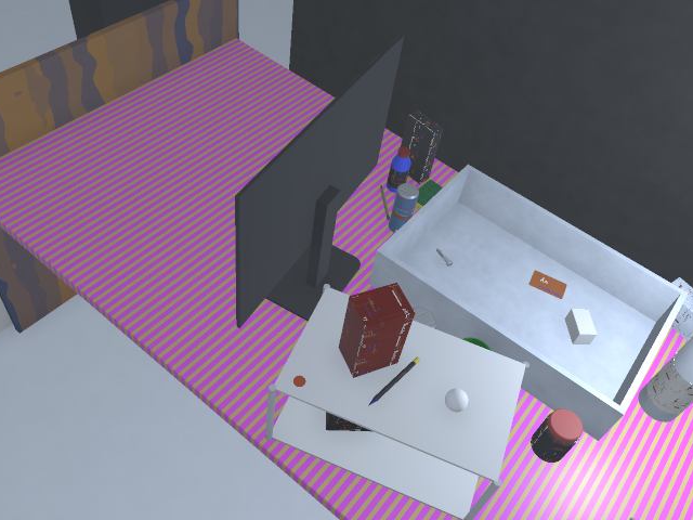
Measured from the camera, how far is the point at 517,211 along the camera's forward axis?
1644 millimetres

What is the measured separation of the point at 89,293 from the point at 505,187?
1.01m

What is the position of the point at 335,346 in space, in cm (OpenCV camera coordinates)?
(-2.0, 15.6, 118.7)

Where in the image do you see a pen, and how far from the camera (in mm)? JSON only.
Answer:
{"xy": [394, 380], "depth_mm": 1147}

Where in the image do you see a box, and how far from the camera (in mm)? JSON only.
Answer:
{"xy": [580, 326], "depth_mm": 1477}

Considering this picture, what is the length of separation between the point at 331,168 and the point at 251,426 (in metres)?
0.53

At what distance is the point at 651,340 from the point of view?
144.2 cm

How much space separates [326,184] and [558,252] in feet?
2.19

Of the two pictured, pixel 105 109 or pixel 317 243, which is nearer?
pixel 317 243

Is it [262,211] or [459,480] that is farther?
[459,480]

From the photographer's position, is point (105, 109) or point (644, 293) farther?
point (105, 109)

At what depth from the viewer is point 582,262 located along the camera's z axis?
1.61 m

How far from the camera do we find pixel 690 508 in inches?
50.41

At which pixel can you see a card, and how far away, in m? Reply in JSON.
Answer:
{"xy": [548, 284], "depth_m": 1.603}

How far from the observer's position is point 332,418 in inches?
49.16

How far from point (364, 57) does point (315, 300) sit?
1.07 metres

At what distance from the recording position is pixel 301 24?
7.580ft

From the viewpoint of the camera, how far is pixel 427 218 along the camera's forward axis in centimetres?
159.0

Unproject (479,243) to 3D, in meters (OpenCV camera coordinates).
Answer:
(0.338, -0.043, 1.664)

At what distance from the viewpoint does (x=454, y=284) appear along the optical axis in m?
1.57
